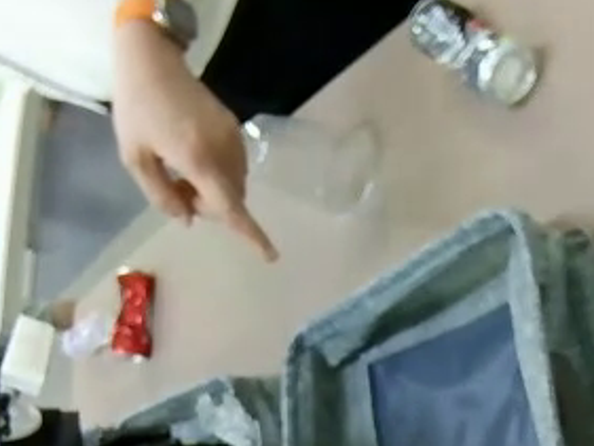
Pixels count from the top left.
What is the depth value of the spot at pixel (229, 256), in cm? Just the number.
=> 91.5
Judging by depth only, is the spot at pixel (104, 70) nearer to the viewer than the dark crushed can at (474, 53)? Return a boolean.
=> false
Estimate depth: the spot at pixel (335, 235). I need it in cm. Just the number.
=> 74.7
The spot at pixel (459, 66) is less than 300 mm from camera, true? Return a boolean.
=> false
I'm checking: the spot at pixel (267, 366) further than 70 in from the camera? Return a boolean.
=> false
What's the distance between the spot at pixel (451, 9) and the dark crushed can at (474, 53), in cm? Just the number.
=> 5.7
